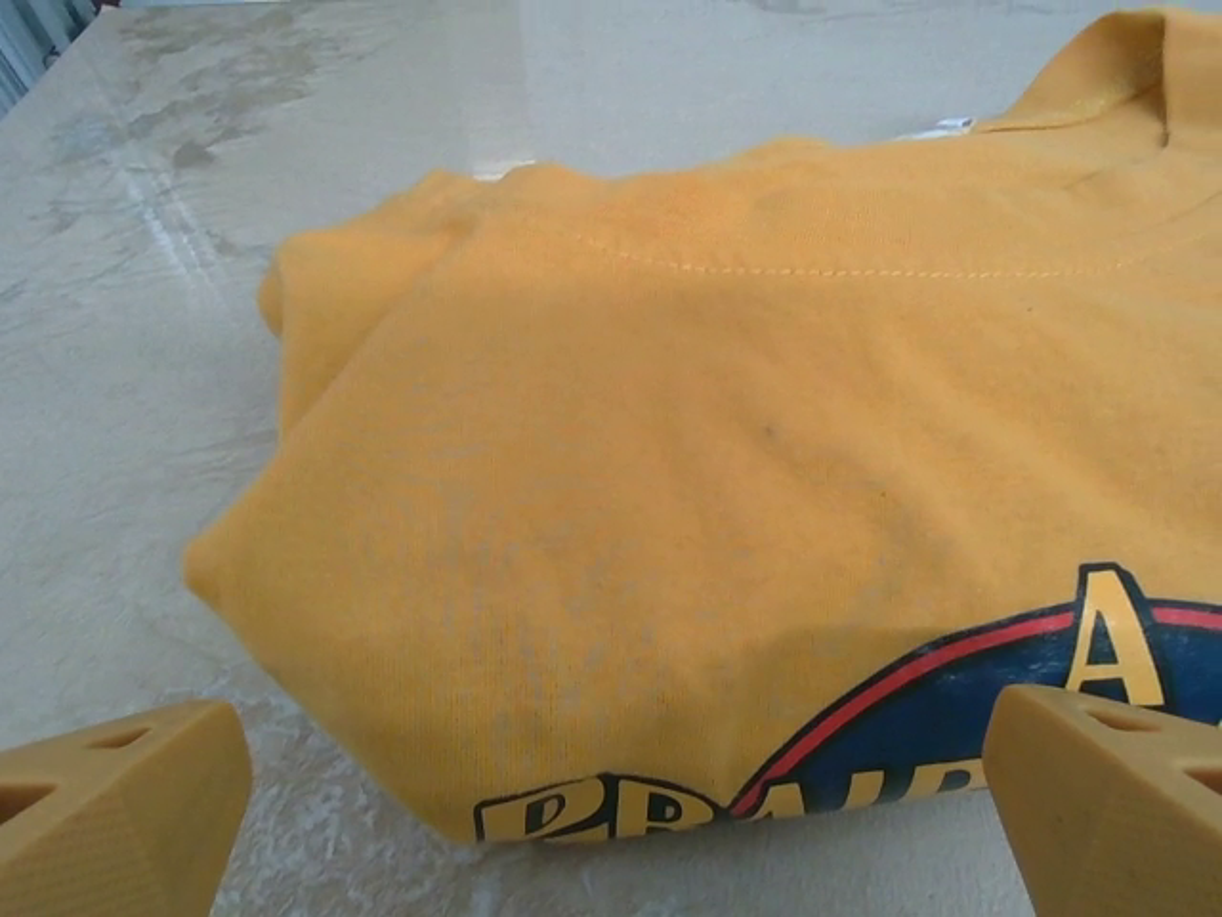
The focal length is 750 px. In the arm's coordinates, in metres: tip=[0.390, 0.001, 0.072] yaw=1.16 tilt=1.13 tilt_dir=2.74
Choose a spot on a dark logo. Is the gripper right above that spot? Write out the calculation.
Dark logo: at (902, 736)
Going straight down, the gripper lands at: (612, 762)
Gap right in the image ≈ 0.043 m
Gap up in the image ≈ 0.004 m
Image right, in the arm's axes = (cos(yaw), sin(yaw)) = (cos(1.16), sin(1.16)) = (0.399, 0.917)
Image up, in the arm's axes = (-sin(yaw), cos(yaw)) = (-0.917, 0.399)
Move = gap right × image right + gap up × image up = 0.043 × (0.399, 0.917) + 0.004 × (-0.917, 0.399) = (0.013, 0.041) m
Target = tip + move = (0.390, 0.001) + (0.013, 0.041) = (0.403, 0.042) m
Length of the move = √(0.013² + 0.041²) = 0.043 m
Lined up (within 0.02 m)? 0.043 ≥ 0.02, so no
